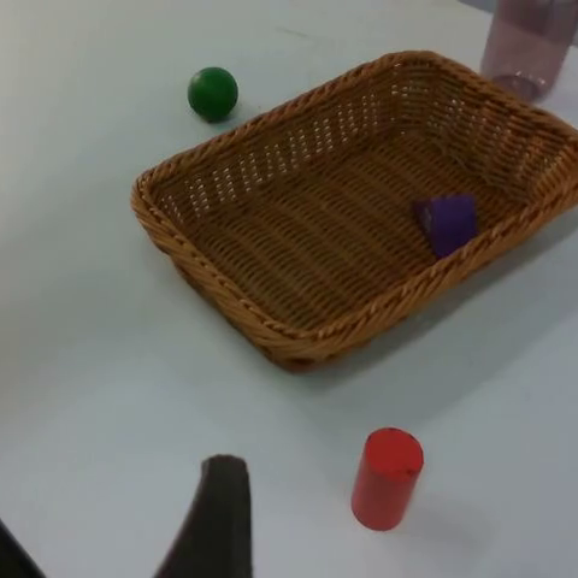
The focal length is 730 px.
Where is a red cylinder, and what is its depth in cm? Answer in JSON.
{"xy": [387, 479], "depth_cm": 36.3}
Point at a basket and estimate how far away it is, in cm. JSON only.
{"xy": [211, 271], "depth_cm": 44.9}
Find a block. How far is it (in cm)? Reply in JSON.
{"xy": [448, 220], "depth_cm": 50.8}
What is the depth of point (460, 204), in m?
0.51
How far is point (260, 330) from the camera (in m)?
0.42
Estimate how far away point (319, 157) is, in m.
0.59
